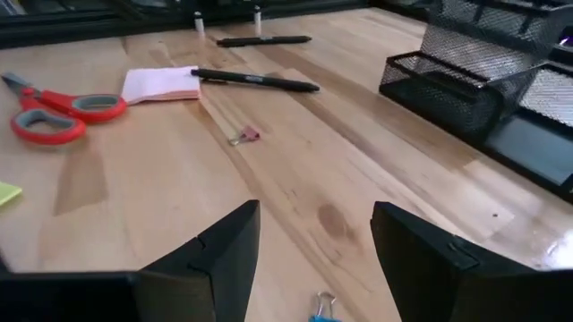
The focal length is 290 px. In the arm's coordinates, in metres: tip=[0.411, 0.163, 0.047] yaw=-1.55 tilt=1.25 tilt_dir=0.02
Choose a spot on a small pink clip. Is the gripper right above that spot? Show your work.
Small pink clip: pixel (243, 135)
Spot straight below the gripper: (312, 289)
Error right in the image: about -0.052 m
Error up in the image: about 0.133 m
Image right, in the arm's axes = (cos(yaw), sin(yaw)) = (cos(-1.55), sin(-1.55)) = (0.021, -1.000)
Image up, in the arm's axes = (-sin(yaw), cos(yaw)) = (1.000, 0.021)
Move = error right * image right + error up * image up = -0.052 * (0.021, -1.000) + 0.133 * (1.000, 0.021) = (0.132, 0.055) m
New position = tip + move = (0.411, 0.163) + (0.132, 0.055) = (0.543, 0.218) m
Distance to move = sqrt(0.132^2 + 0.055^2) = 0.143 m
Lined up (within 0.02 m)? 0.143 >= 0.02, so no
